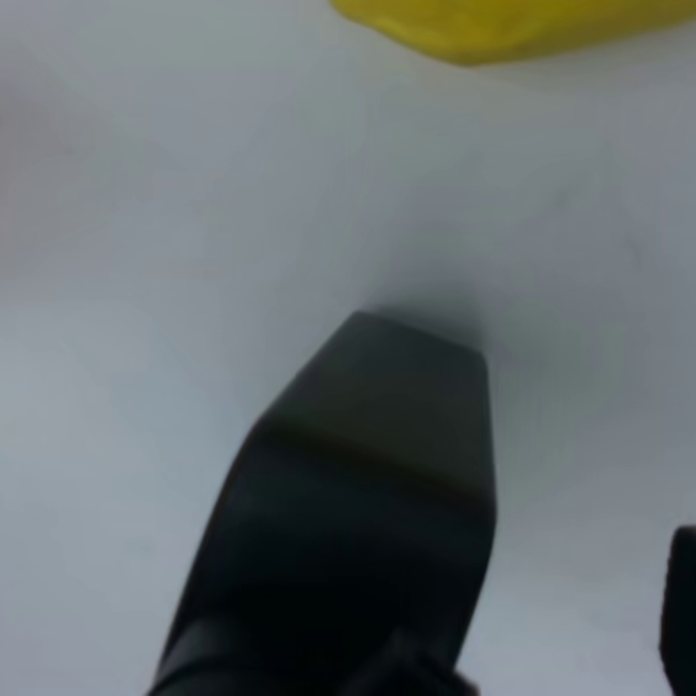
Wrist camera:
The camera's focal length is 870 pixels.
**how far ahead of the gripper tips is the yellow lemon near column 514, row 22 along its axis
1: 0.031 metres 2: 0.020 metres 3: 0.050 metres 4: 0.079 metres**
3

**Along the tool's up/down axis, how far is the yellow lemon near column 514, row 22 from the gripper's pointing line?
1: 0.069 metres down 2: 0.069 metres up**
2

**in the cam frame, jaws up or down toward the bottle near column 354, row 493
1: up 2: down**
1

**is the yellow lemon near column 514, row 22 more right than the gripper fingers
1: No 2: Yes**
2

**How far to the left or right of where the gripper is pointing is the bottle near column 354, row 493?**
0.003 metres right

